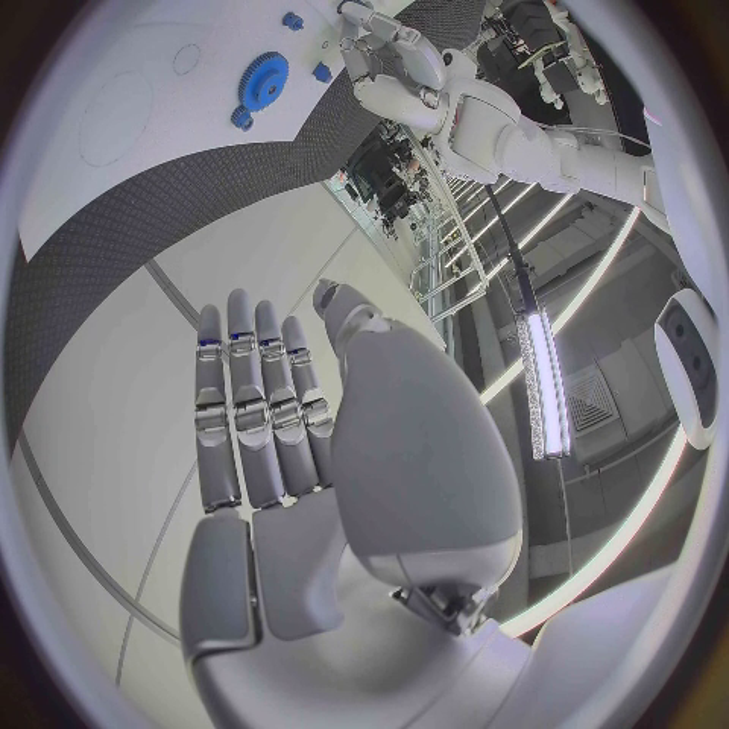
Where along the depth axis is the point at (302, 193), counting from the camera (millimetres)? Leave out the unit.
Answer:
1215
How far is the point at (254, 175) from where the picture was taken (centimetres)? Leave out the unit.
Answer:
30
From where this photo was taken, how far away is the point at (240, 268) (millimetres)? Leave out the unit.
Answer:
1048
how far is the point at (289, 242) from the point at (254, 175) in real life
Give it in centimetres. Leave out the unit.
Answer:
99
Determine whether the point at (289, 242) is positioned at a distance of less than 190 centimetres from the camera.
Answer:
yes
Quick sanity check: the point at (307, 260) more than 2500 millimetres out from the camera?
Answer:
no
